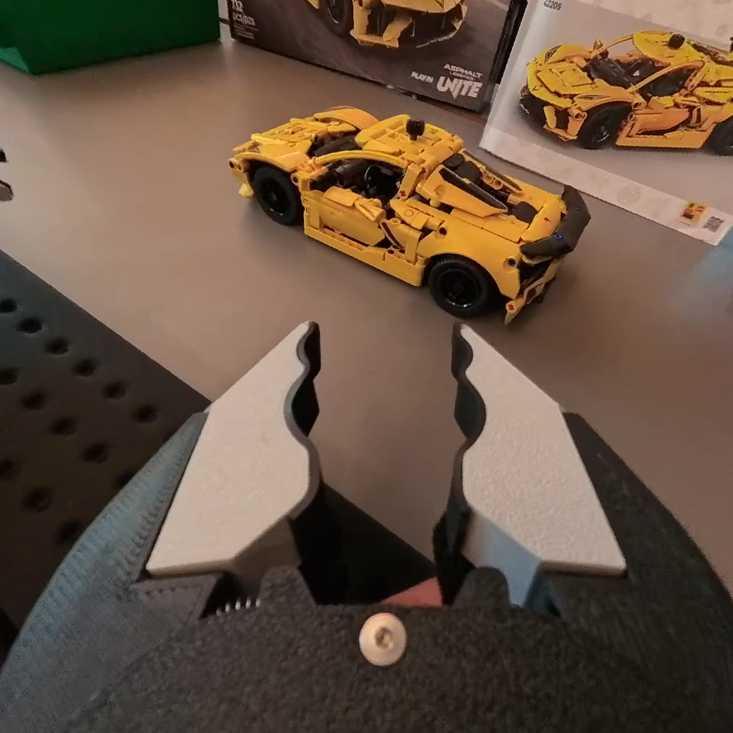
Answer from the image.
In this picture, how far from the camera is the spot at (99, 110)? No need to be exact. Roughly 16in.
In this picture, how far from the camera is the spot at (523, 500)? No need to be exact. Roughly 3in.
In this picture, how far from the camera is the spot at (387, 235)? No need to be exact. Roughly 11in.
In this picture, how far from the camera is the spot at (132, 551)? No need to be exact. Roughly 3in.
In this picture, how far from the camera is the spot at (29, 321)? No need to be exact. Roughly 9in.
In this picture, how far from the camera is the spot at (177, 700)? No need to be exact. Roughly 2in.
